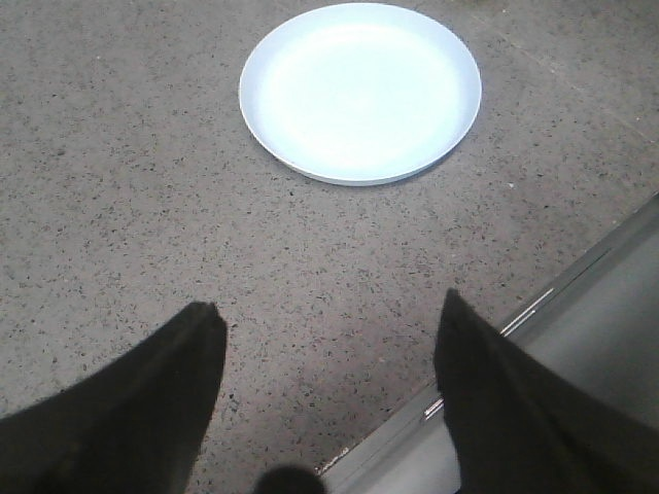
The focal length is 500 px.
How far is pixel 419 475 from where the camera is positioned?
10.45 inches

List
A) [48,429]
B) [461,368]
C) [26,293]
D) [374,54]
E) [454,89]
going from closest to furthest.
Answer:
[48,429], [461,368], [26,293], [454,89], [374,54]

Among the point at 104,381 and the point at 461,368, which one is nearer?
the point at 104,381

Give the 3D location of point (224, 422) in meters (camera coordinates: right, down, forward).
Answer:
(-0.059, 0.111, 0.285)

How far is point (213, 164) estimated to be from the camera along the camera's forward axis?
0.377 m

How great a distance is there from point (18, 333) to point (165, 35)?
0.277 metres

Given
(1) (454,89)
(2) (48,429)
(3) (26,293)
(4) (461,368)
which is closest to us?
(2) (48,429)

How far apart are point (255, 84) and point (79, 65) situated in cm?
16.4

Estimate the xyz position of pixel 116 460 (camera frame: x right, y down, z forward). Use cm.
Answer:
(-3.1, 3.4, 7.3)

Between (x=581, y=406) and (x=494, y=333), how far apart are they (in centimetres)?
2.4

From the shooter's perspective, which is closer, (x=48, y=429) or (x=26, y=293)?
(x=48, y=429)

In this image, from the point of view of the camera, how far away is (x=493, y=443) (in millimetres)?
89

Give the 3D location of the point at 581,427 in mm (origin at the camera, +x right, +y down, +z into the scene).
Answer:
(35, 28, 71)

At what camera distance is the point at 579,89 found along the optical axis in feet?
1.309

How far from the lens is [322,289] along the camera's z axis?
1.058ft

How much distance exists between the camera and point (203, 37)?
0.449 m

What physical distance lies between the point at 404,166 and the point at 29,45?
35.6 centimetres

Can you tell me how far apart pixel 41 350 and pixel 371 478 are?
210mm

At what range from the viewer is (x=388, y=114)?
0.389m

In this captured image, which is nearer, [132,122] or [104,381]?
[104,381]

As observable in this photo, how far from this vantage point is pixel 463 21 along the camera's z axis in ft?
1.459

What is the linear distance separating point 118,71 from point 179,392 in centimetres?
40.4

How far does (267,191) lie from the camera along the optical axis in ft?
1.189
